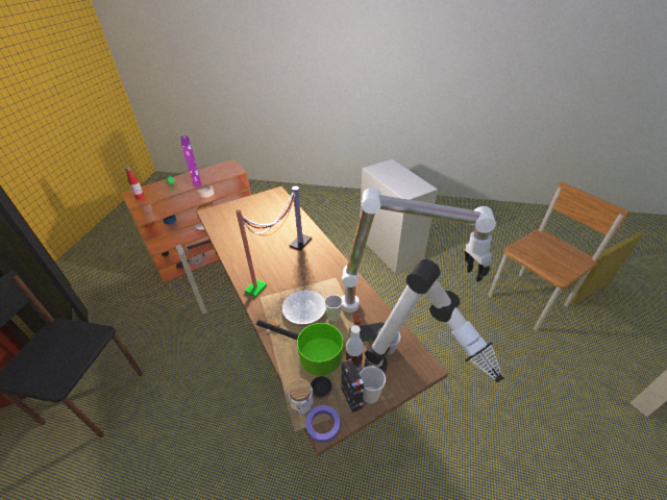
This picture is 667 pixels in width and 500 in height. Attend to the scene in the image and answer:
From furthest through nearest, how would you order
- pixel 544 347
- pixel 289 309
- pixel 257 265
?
pixel 544 347 → pixel 257 265 → pixel 289 309

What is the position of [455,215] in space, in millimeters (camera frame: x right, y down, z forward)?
(401, -114, 1190)

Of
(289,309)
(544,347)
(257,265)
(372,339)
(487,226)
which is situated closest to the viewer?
(487,226)

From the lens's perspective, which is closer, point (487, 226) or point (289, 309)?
point (487, 226)

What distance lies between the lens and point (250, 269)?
5.168ft

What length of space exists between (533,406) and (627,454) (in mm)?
471

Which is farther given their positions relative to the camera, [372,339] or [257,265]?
[257,265]

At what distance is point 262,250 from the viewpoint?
6.158 ft

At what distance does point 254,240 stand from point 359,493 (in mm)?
1384

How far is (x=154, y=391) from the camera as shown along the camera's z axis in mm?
2235

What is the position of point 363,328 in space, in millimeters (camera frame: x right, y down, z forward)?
(121, 321, 1487)

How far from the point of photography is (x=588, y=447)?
6.413 ft

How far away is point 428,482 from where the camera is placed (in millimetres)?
1841

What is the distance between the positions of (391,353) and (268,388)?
1139 millimetres

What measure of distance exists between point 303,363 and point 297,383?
0.12m

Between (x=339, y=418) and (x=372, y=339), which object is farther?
(x=372, y=339)

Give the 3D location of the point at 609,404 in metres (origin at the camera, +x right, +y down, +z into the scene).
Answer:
(1.611, 0.905, 2.128)

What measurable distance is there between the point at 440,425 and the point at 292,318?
3.846 feet

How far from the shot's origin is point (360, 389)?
114.7 cm

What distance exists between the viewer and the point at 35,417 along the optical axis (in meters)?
2.04

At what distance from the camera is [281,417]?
82.77 inches

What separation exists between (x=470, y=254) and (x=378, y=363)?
0.51 meters

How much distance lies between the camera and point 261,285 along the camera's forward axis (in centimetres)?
166.8
